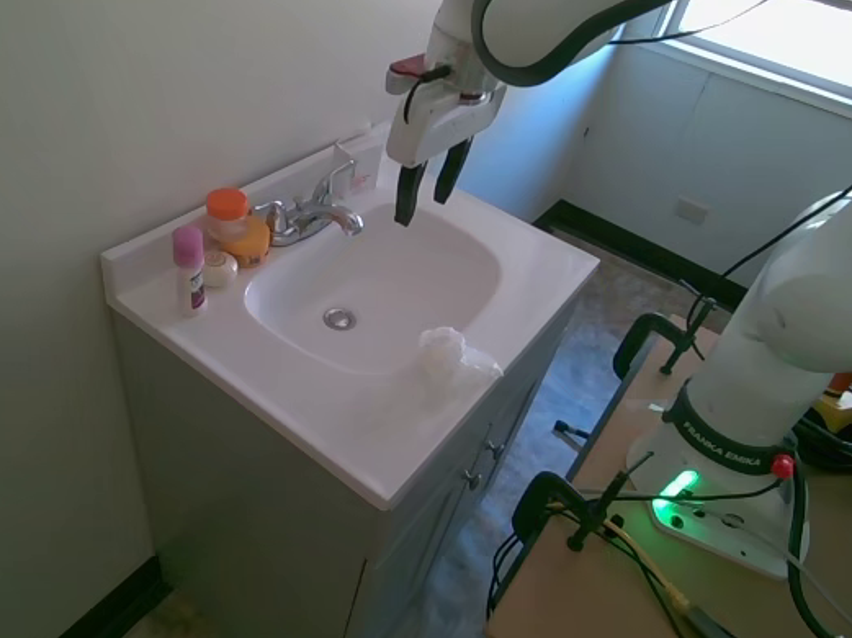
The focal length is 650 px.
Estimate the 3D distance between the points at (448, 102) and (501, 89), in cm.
12.5
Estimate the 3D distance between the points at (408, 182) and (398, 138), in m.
0.08
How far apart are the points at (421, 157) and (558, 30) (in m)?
0.21
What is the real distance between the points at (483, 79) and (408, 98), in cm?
9.0
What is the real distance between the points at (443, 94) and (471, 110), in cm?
8.4
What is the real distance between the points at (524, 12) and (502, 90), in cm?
25.4
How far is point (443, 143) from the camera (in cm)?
72.7
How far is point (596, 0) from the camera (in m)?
0.51
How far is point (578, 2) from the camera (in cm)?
51.1
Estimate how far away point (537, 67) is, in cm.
54.6
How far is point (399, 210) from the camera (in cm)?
78.5
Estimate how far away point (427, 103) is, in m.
0.65
